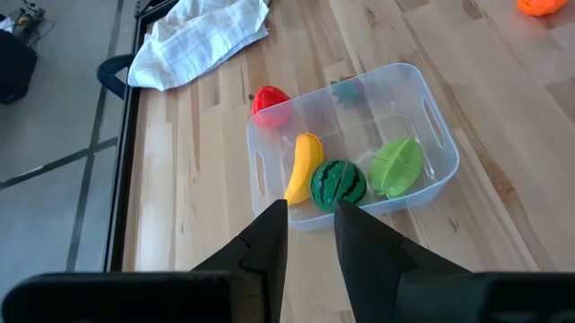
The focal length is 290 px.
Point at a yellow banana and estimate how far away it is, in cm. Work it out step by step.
Location: (304, 165)
Opposite edges: (299, 203), (313, 134)
Span in pixels = sqrt((313 - 299)^2 + (203 - 134)^2) = 70 px
Physical span: about 8.8 cm
Depth = focal length * physical span / span in pixels = 290 * 8.8 / 70 = 36.5 cm
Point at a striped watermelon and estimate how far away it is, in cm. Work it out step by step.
Location: (339, 182)
Opposite edges: (311, 194), (363, 173)
Span in pixels = sqrt((363 - 311)^2 + (194 - 173)^2) = 56 px
Physical span: about 6.3 cm
Depth = focal length * physical span / span in pixels = 290 * 6.3 / 56 = 32.6 cm
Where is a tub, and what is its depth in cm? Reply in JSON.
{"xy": [422, 85], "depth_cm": 34.0}
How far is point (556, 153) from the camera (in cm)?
29.3
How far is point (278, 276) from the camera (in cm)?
8.0
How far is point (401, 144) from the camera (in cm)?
31.0
